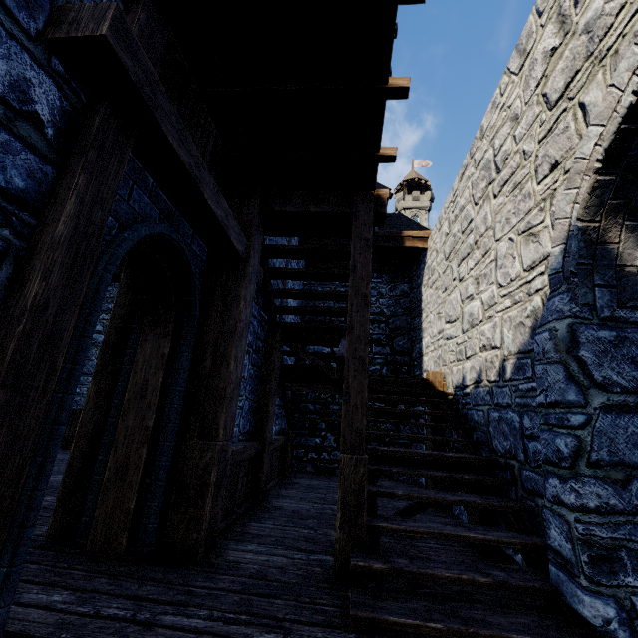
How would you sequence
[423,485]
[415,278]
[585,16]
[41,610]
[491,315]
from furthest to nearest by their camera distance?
[415,278], [423,485], [491,315], [585,16], [41,610]

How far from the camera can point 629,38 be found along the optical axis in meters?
2.28

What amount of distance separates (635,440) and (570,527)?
2.51 ft

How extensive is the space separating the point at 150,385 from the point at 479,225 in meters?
4.90

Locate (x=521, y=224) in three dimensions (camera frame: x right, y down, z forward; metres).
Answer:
(2.30, -1.07, 3.62)

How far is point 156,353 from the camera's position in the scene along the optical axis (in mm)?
3199

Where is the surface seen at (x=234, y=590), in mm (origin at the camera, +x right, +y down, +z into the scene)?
(-652, 2104, 2471)

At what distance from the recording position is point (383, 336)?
9297mm

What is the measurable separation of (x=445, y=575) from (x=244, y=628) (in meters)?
1.50

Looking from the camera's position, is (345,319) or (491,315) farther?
(345,319)

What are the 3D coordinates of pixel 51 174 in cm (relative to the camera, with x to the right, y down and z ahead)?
(-139, -75, 166)

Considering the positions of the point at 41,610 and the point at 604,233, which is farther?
the point at 604,233

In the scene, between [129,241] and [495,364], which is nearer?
[129,241]

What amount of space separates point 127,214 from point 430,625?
3572mm

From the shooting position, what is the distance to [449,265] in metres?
6.31

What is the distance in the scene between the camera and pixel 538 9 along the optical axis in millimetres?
3508

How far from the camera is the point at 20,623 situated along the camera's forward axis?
1907 mm

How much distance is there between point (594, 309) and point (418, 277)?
22.2ft

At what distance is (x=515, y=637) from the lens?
2.05m

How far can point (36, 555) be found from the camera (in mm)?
2730

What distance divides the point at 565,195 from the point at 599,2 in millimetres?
1531

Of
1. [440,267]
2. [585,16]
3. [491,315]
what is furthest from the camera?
[440,267]

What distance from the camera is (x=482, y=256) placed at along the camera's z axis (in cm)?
467
